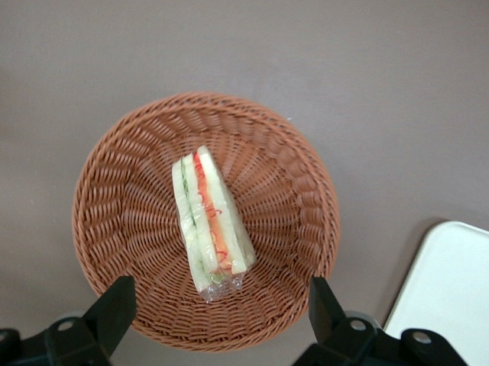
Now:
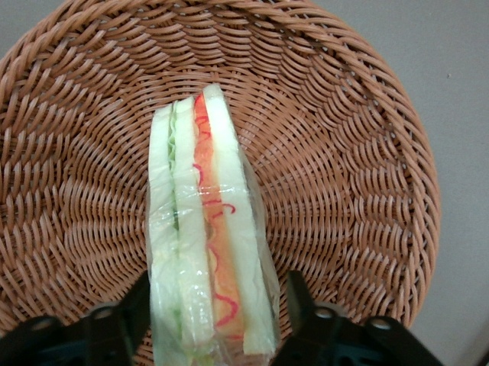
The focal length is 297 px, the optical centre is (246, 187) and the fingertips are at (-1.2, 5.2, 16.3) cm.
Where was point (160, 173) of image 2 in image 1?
[181, 199]
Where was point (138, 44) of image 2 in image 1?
[158, 129]
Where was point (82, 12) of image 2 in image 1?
[130, 123]
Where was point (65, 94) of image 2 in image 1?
[121, 162]
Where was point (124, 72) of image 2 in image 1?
[151, 144]
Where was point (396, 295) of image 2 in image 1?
[322, 246]
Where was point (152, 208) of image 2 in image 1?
[181, 217]
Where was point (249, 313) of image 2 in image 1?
[232, 255]
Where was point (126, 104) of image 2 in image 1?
[154, 161]
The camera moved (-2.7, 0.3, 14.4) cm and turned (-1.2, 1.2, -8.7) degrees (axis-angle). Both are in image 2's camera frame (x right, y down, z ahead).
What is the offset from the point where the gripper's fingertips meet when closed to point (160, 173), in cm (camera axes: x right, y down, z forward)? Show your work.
Same point in image 1: (181, 199)
Lens distortion: small, but the parallax is too slight for a reliable depth
Depth ~ 15.5 cm
Right of the camera = (x - centre x) * depth / focal length = (160 - 246) * 15.5 / 297 = -4.5 cm
Down from the camera = (y - centre y) * depth / focal length = (173 - 187) * 15.5 / 297 = -0.7 cm
From the fingertips = (right, down, depth) - fingertips = (-4.5, -0.7, 15.5) - (-1.2, 5.2, 16.3) = (-3.3, -5.9, -0.8) cm
Between the fingers? no
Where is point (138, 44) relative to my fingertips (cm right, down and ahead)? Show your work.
Same point in image 1: (158, 129)
Lens distortion: small
Corrected for the turn = (158, 129) rotated by (1.2, -1.2, 8.7) degrees = (161, 109)
Shift in y = 109 - 44 = 65 px
Pixels from centre = 109 - 187 = -78 px
Depth = (focal length * move down - pixels from centre * move ahead) / shift = (297 * 0.3 - (-78) * 14.4) / 65 = (89.1 - (-1123.2)) / 65 = 1212.3 / 65 = 18.7 cm
Right of the camera = (x - centre x) * depth / focal length = (138 - 246) * 18.7 / 297 = -6.8 cm
Down from the camera = (y - centre y) * depth / focal length = (44 - 187) * 18.7 / 297 = -9.0 cm
From the fingertips = (right, down, depth) - fingertips = (-6.8, -9.0, 18.7) - (-1.2, 5.2, 16.3) = (-5.6, -14.2, 2.4) cm
Between the fingers? no
